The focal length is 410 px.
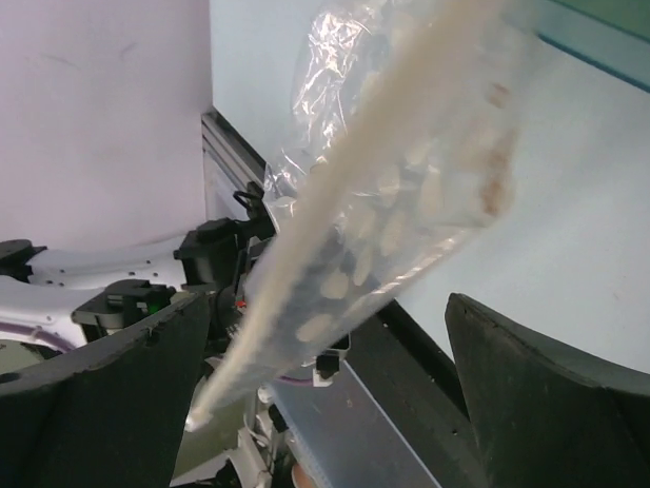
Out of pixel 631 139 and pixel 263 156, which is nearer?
pixel 631 139

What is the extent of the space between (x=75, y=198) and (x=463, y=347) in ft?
2.608

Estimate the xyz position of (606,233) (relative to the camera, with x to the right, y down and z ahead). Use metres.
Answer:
(0.170, -0.006, 0.244)

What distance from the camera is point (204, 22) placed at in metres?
0.670

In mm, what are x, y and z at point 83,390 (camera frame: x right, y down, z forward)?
(-44, 27, 74)

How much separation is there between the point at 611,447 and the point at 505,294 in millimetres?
276

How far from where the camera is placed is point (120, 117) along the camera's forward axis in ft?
2.287

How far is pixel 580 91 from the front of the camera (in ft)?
0.771

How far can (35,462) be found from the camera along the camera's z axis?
0.212ft

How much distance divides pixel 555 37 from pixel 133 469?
8.39 inches

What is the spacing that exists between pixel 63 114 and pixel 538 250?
27.44 inches

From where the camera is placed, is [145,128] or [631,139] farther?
[145,128]

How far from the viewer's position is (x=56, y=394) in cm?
6.7

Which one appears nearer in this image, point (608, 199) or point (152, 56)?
point (608, 199)

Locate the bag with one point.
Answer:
(395,205)

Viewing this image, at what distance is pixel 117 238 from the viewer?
0.847m

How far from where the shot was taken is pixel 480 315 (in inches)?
4.57

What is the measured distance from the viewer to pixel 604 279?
0.253m
